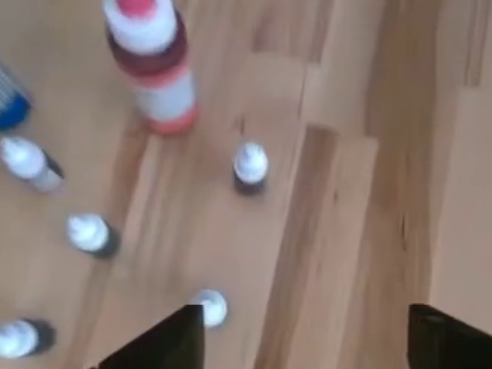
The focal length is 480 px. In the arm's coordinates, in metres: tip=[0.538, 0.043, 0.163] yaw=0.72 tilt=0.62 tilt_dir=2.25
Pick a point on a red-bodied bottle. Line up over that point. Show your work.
Red-bodied bottle: pixel (145, 24)
Where the gripper would land: (275, 349)
Offset right in the picture ≈ -0.057 m
Offset up in the picture ≈ 0.120 m
Picture right, in the arm's axes = (cos(yaw), sin(yaw)) = (cos(0.72), sin(0.72)) = (0.752, 0.659)
Picture up, in the arm's axes = (-sin(yaw), cos(yaw)) = (-0.659, 0.752)
Move = offset right × picture right + offset up × picture up = -0.057 × (0.752, 0.659) + 0.120 × (-0.659, 0.752) = (-0.122, 0.053) m
Target = tip + move = (0.538, 0.043) + (-0.122, 0.053) = (0.416, 0.096) m
Length of the move = √((-0.122)² + 0.053²) = 0.133 m
Lined up before the move (within 0.02 m)? 0.133 ≥ 0.02, so no
